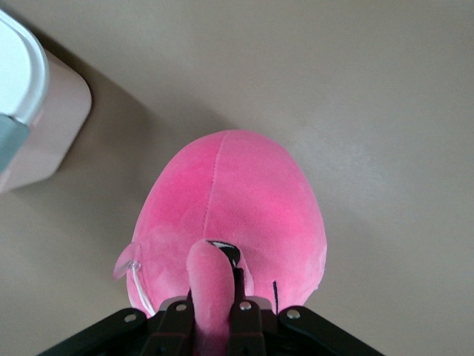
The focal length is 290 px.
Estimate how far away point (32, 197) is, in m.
0.503
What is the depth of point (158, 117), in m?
0.452
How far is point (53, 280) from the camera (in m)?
0.523
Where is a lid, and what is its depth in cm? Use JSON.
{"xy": [24, 62], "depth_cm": 30.7}
